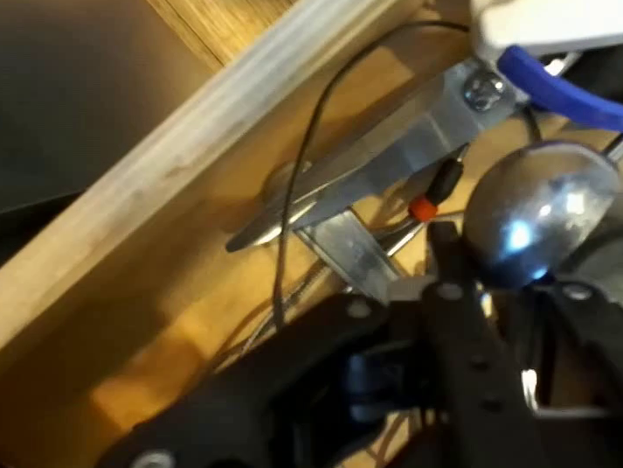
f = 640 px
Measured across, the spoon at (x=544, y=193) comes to 2.5cm.
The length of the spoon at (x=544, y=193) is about 3.4cm.
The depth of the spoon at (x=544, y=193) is 13.3cm.
